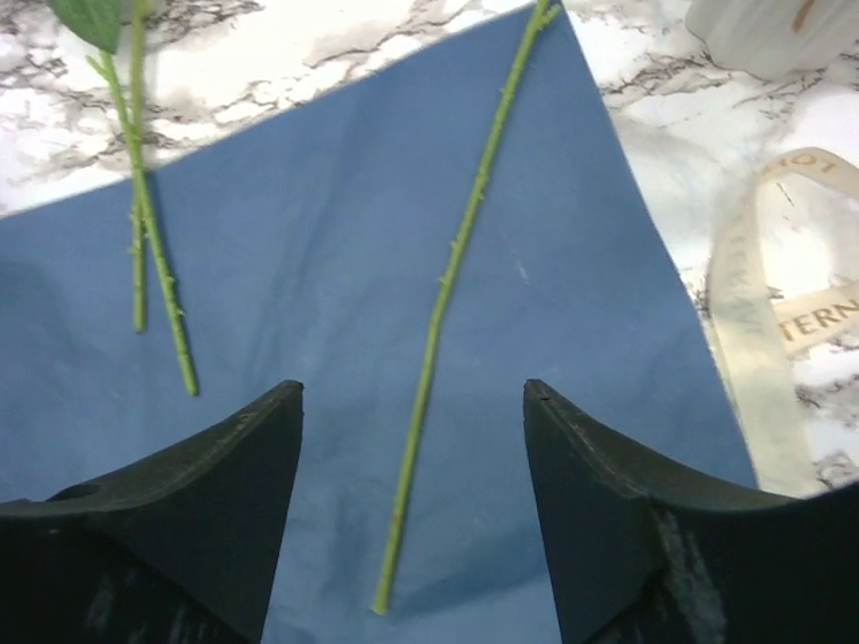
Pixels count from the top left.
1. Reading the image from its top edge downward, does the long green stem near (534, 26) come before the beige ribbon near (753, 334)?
Yes.
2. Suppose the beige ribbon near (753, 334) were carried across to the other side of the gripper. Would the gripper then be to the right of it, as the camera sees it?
Yes.
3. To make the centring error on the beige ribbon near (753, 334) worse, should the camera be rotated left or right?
Left.
